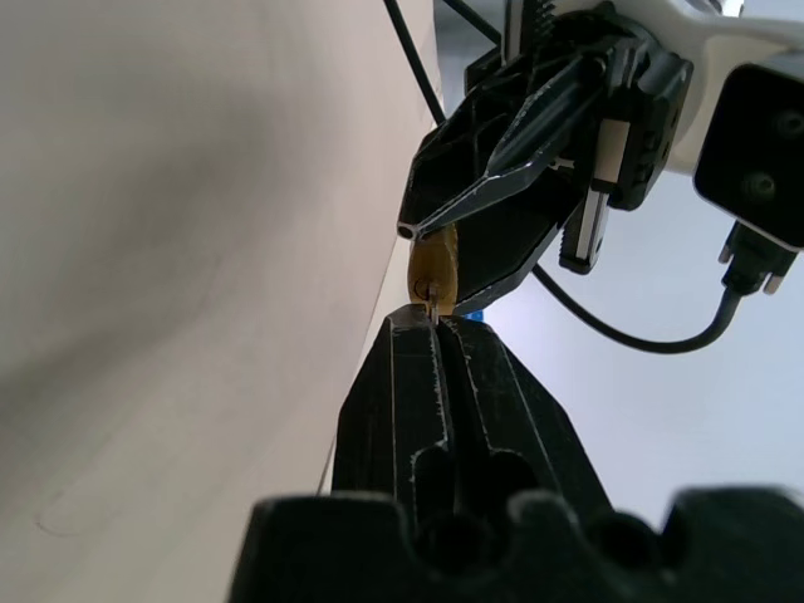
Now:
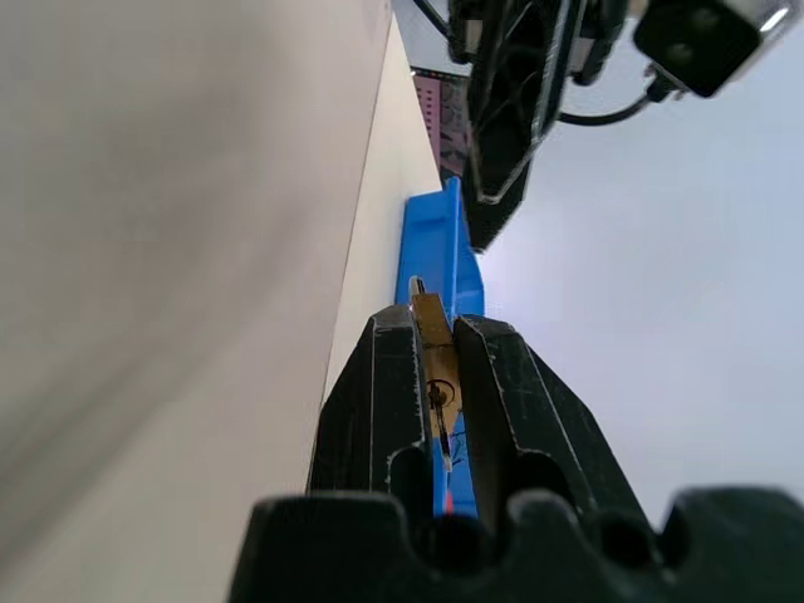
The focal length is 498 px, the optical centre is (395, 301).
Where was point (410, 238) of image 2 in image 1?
hidden
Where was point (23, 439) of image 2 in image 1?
[98, 434]
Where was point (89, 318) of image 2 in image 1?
[166, 340]
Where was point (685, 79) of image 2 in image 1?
moved
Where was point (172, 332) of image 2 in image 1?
[224, 362]
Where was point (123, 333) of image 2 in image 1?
[188, 357]
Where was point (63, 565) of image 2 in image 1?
[102, 554]
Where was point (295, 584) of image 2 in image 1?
on the gripper
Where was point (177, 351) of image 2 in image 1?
[225, 380]
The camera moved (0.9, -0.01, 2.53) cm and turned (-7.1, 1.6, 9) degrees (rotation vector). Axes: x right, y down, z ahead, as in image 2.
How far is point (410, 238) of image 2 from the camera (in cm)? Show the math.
Match in image 1: hidden, so can't triangulate
Depth ≈ 51.9 cm
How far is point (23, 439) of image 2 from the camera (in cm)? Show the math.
Match in image 1: (98, 434)
Lens distortion: small
Without the rotation = (98, 434) rotated by (7.1, -1.6, -9) degrees = (108, 416)
Disparity in x = 108 − 23 = 85 px
Pixels from centre = 108 − 395 = -287 px
Depth = (focal length × move right − pixels from centre × move ahead) ÷ disparity = (498 × 0.9 − (-287) × 2.53) ÷ 85 = (448.2 − (-726.11)) ÷ 85 = 1174.31 ÷ 85 = 13.8 cm
